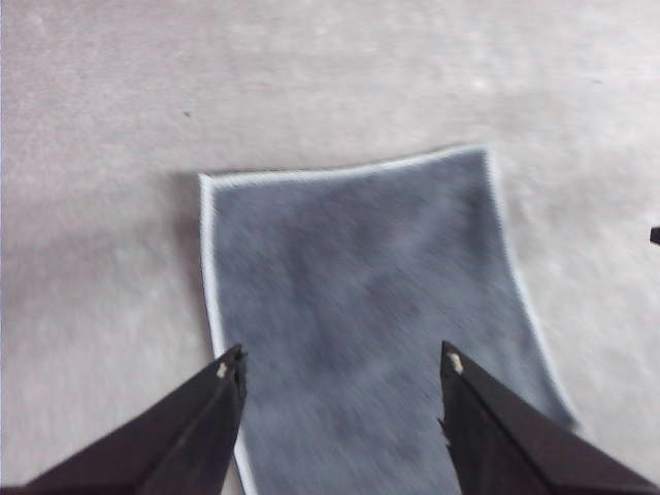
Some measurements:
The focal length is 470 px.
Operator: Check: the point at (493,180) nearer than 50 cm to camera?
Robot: yes
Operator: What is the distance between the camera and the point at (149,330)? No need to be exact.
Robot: roughly 24 cm
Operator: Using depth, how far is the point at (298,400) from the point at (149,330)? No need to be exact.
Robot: roughly 9 cm
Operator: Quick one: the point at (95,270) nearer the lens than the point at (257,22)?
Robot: yes
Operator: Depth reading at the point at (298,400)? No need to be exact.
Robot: roughly 26 cm
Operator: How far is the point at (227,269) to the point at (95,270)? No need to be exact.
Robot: roughly 7 cm
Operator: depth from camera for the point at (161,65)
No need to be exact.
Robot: roughly 28 cm
